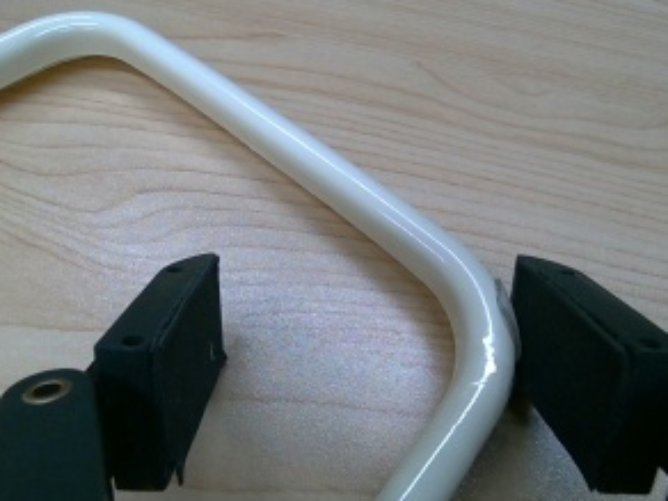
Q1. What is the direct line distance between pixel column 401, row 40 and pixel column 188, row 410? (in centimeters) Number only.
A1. 13.5

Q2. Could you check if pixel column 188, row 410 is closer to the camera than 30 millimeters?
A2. no

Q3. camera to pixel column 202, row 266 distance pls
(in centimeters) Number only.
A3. 8.5

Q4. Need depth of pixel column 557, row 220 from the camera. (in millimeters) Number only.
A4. 127

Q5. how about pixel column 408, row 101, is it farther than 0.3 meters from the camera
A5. no

